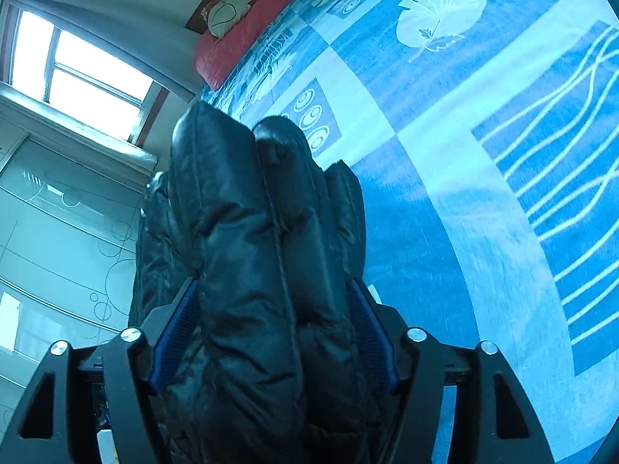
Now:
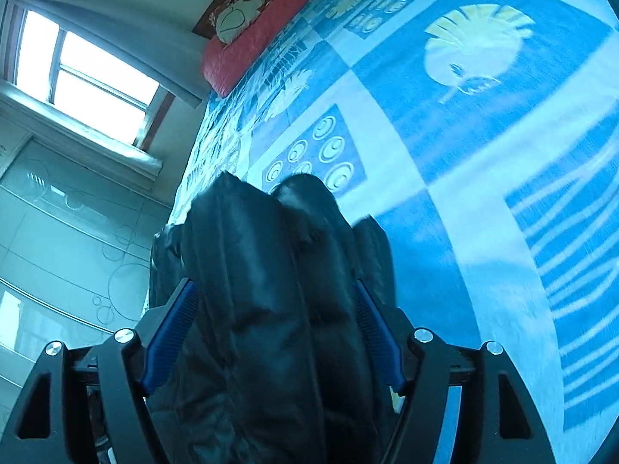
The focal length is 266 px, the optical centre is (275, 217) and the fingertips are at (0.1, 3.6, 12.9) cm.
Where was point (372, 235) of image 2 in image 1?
[342, 175]
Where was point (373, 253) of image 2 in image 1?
[342, 189]
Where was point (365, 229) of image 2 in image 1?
[335, 171]
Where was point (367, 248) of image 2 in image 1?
[336, 185]
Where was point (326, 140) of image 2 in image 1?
[306, 110]
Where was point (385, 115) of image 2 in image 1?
[359, 80]
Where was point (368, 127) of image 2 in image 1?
[344, 92]
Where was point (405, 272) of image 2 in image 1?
[378, 213]
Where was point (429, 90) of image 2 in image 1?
[399, 53]
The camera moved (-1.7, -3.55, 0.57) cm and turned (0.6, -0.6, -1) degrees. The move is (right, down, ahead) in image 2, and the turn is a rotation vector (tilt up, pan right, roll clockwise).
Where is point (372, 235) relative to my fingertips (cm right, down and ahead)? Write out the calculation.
Match in image 1: (342, 175)
Lens distortion: small
Without the rotation = (342, 175) rotated by (-0.6, 0.6, 1) degrees = (346, 179)
Shift in y = 179 - 235 = -56 px
Pixels from centre = 179 - 217 = -38 px
Depth = (focal length * move down - pixels from centre * move ahead) / shift = (266 * (-3.55) - (-38) * 0.57) / (-56) = (-944.3 - (-21.66)) / (-56) = -922.64 / (-56) = 16.5 cm
Right of the camera: about 6.3 cm
Down from the camera: about 1.2 cm
From the fingertips = (right, down, depth) - fingertips = (6.3, 1.2, 16.5) - (0.1, 3.6, 12.9) = (6.2, -2.4, 3.6) cm
Between the fingers? no
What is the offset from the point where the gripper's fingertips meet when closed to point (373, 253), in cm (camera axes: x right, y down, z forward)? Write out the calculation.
Match in image 1: (342, 189)
Lens distortion: small
Without the rotation = (342, 189) rotated by (-0.6, 0.6, 1) degrees = (345, 193)
Shift in y = 193 - 253 = -60 px
Pixels from centre = 193 - 217 = -24 px
Depth = (focal length * move down - pixels from centre * move ahead) / shift = (266 * (-3.55) - (-24) * 0.57) / (-60) = (-944.3 - (-13.68)) / (-60) = -930.62 / (-60) = 15.5 cm
Right of the camera: about 6.0 cm
Down from the camera: about 2.2 cm
From the fingertips = (right, down, depth) - fingertips = (6.0, 2.2, 15.5) - (0.1, 3.6, 12.9) = (5.9, -1.4, 2.6) cm
Between the fingers? no
